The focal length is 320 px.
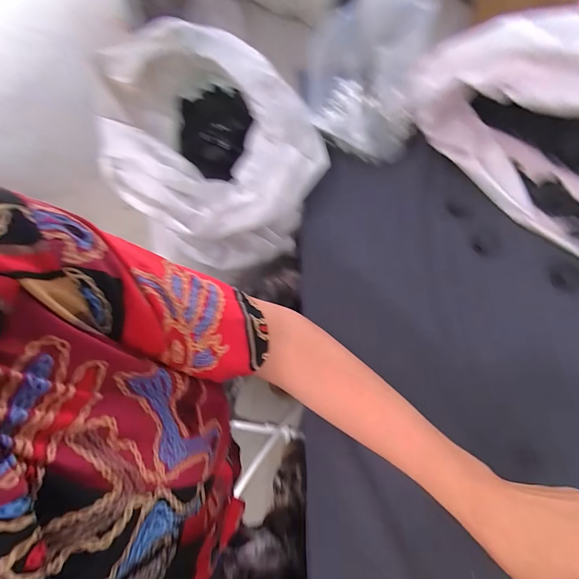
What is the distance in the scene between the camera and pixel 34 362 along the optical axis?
0.564 feet

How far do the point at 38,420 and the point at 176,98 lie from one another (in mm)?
591

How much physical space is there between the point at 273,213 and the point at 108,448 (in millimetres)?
322

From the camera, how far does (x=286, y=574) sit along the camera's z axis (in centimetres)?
35.9

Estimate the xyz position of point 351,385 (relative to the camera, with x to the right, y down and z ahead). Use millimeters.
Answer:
(56, 87, 293)

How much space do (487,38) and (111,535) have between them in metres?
0.64

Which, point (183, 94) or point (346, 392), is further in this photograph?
point (183, 94)

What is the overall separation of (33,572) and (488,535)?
0.29 meters

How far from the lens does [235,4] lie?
1.61 meters

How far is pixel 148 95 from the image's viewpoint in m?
0.51

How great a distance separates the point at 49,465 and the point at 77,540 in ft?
0.16

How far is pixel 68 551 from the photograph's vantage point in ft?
0.57

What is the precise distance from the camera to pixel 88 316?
0.20m

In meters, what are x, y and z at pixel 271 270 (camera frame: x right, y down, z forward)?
(-0.029, -0.031, 0.511)

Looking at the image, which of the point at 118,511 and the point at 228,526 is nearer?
the point at 118,511

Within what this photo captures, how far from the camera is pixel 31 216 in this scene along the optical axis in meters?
0.18

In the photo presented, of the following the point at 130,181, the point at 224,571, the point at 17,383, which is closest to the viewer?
the point at 17,383

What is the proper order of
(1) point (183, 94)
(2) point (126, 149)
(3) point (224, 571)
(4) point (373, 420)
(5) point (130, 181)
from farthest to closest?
(1) point (183, 94) > (5) point (130, 181) > (2) point (126, 149) > (3) point (224, 571) > (4) point (373, 420)

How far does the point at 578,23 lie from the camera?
398 millimetres

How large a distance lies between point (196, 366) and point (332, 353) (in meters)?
0.13

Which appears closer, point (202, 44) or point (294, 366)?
point (294, 366)

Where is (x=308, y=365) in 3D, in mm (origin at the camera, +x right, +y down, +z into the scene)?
(17, 71, 300)

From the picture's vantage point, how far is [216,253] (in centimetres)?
51.1
